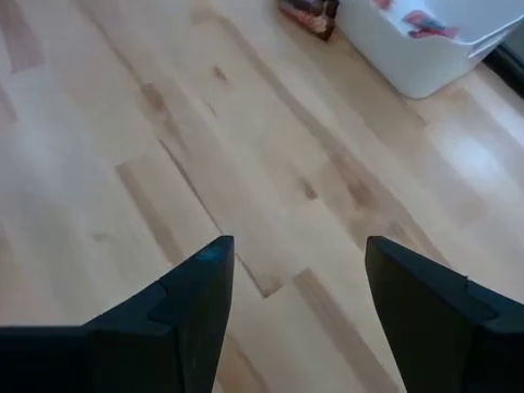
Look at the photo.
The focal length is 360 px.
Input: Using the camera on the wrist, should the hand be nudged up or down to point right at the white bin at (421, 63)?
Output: Up.
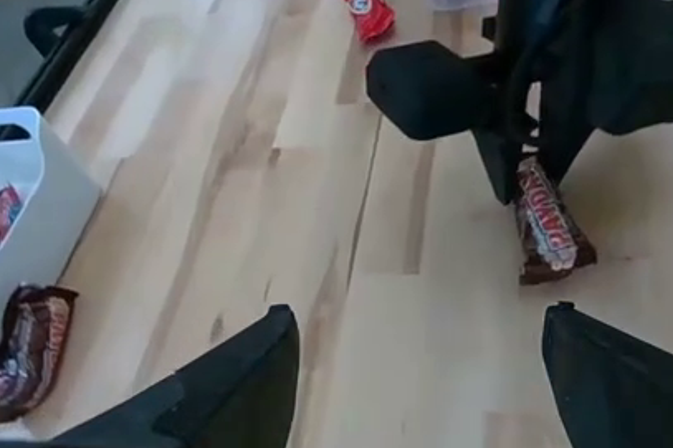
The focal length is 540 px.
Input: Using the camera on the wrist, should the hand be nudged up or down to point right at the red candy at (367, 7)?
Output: Up.
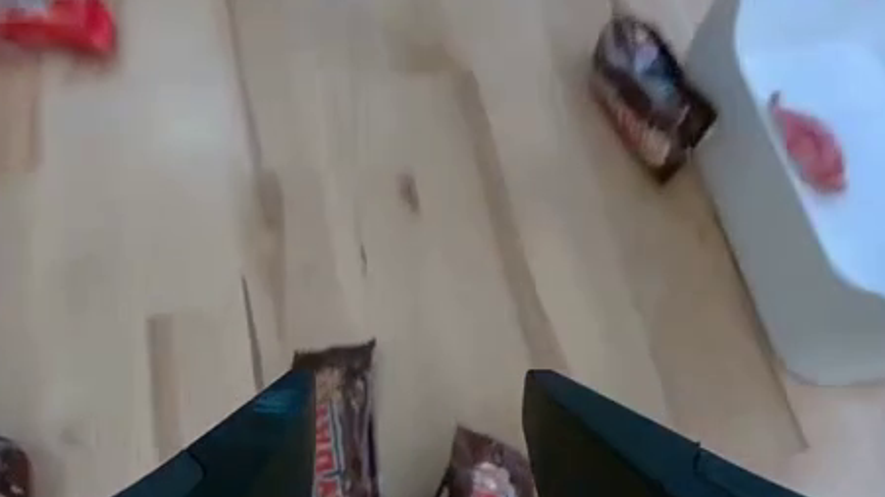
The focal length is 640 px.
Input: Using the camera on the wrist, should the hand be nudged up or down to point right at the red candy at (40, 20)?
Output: Up.
